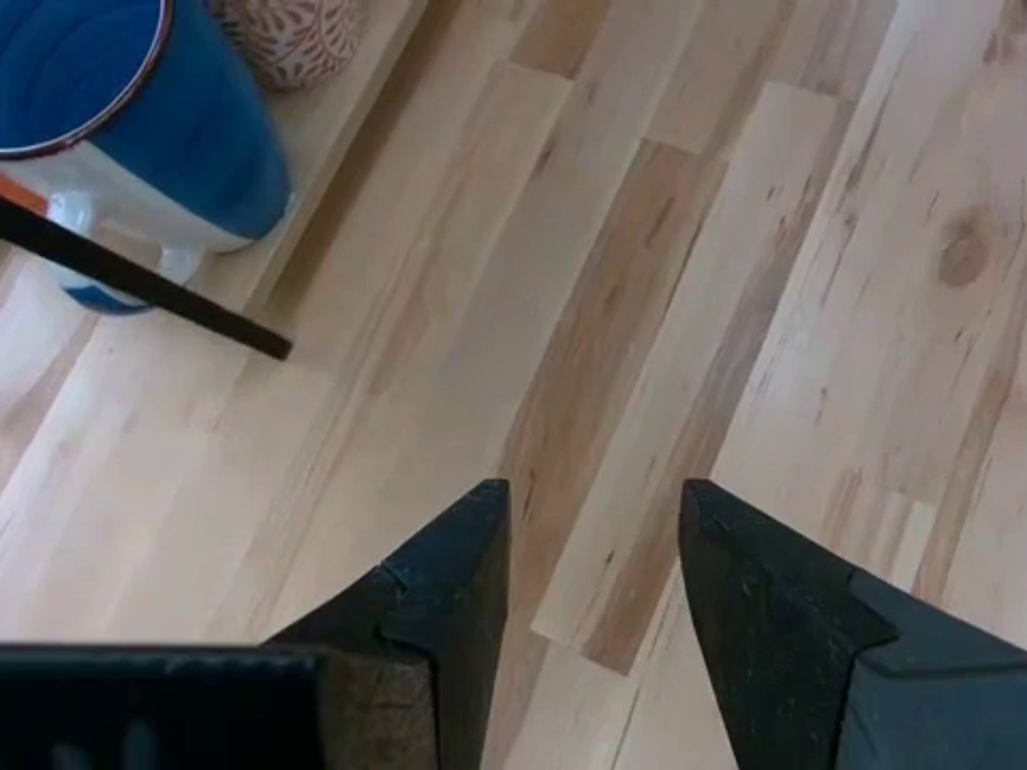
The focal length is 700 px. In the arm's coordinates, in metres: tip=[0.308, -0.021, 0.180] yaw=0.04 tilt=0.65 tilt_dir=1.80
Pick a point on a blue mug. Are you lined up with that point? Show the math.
Blue mug: at (39, 54)
Spot straight below the gripper: (634, 564)
Gap right in the image ≈ -0.194 m
Gap up in the image ≈ 0.168 m
Image right, in the arm's axes = (cos(yaw), sin(yaw)) = (cos(0.04), sin(0.04)) = (0.999, 0.040)
Image up, in the arm's axes = (-sin(yaw), cos(yaw)) = (-0.040, 0.999)
Move = gap right × image right + gap up × image up = -0.194 × (0.999, 0.040) + 0.168 × (-0.040, 0.999) = (-0.201, 0.160) m
Goal = tip + move = (0.308, -0.021) + (-0.201, 0.160) = (0.107, 0.139) m
Distance to move = √((-0.201)² + 0.160²) = 0.257 m
Lined up (within 0.02 m)? 0.257 ≥ 0.02, so no
